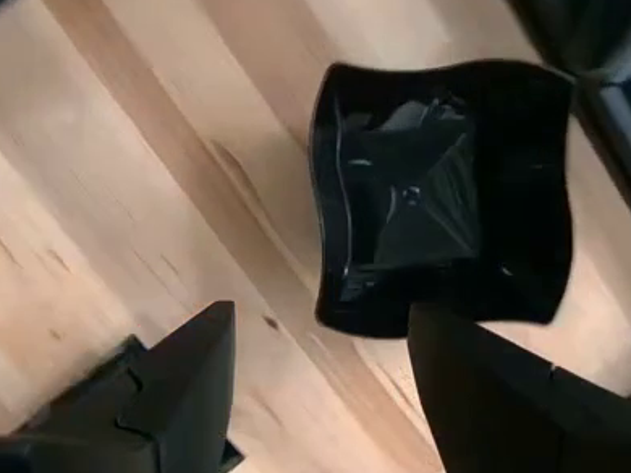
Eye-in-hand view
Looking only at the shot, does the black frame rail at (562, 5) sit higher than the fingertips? yes
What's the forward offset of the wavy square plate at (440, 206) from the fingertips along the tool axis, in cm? 8.9 cm
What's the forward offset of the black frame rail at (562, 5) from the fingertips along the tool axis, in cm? 10.2 cm
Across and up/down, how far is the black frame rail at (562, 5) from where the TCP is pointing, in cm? 8.8 cm to the right and 6.5 cm up
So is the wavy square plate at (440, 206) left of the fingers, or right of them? right
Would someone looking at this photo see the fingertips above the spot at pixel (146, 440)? yes
